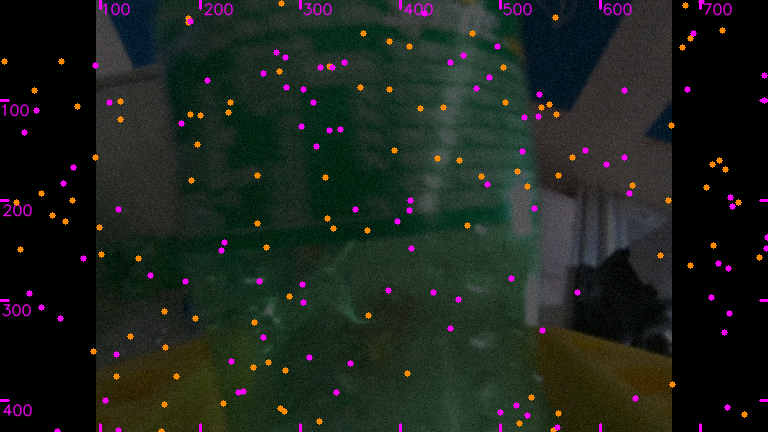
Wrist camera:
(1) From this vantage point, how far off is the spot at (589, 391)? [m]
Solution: About 0.070m
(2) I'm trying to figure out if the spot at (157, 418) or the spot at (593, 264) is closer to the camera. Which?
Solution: The spot at (157, 418)
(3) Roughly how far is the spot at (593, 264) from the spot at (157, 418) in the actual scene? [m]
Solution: About 0.627m
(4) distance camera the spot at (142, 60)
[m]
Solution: About 0.565m
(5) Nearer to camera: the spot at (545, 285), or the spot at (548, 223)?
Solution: The spot at (545, 285)
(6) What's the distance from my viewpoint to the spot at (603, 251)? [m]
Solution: About 0.581m
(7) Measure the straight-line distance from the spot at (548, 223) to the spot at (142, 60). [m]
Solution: About 0.726m
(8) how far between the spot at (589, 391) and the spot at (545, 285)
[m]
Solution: About 0.505m
